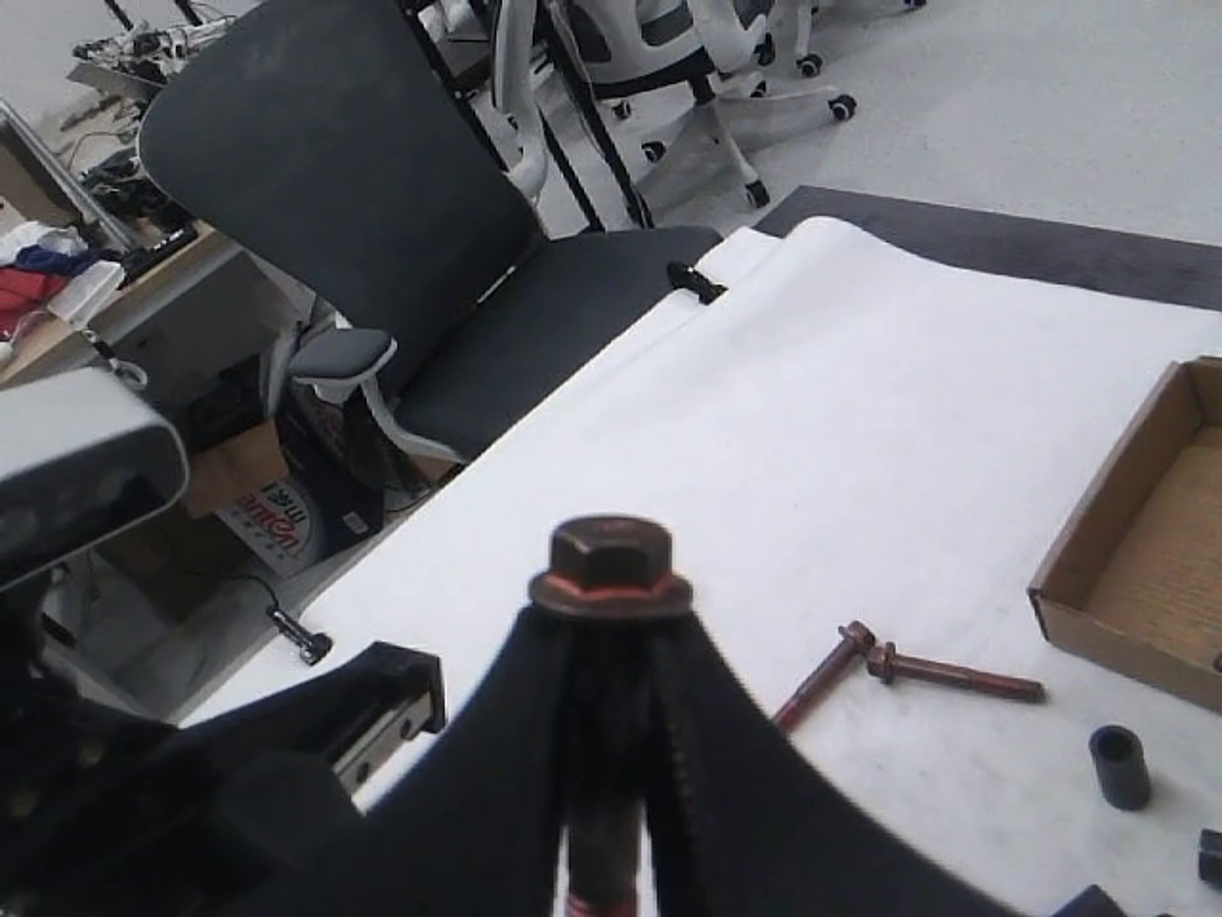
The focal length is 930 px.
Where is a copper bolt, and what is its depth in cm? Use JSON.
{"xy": [608, 570], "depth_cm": 10.6}
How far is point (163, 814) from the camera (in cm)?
17.0
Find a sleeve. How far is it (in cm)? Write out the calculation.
Position in the image: (1121, 767)
Edges: (1096, 775), (1144, 762)
Apparent span = sqrt((1144 - 1096)**2 + (775 - 762)**2) = 50 px
Physical span ~ 1.8 cm
Distance = focal length * physical span / apparent span = 930 * 1.8 / 50 = 33.5 cm
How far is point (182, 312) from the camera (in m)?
1.88
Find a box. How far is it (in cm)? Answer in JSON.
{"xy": [1146, 554], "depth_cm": 43.0}
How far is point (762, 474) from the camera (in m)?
0.58
